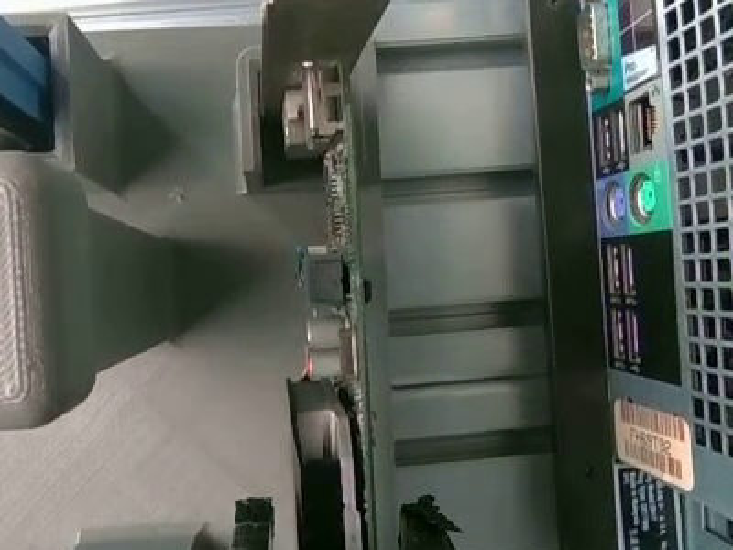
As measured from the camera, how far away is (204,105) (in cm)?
20.9

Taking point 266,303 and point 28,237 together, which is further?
point 266,303

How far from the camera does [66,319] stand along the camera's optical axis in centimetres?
7.3

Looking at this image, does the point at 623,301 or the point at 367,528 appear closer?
the point at 367,528

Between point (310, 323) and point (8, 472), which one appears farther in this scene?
point (8, 472)

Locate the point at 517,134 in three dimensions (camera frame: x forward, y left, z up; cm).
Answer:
(22.4, -4.5, 4.2)

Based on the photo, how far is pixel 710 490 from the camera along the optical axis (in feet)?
0.537

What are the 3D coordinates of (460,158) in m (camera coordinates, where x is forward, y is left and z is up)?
(0.222, -0.028, 0.035)

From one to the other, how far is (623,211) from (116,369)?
0.479 feet

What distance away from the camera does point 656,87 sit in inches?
6.83

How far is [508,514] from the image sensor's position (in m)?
0.222

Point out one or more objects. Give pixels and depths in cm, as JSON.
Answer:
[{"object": "gpu", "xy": [327, 440], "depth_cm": 13.7}]

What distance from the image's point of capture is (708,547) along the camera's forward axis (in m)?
0.198

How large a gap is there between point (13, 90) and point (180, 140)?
6.5cm

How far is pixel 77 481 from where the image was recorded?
0.202 meters

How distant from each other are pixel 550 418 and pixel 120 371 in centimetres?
13.0

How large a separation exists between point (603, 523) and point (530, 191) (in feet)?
0.326

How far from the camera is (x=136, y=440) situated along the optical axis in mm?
205
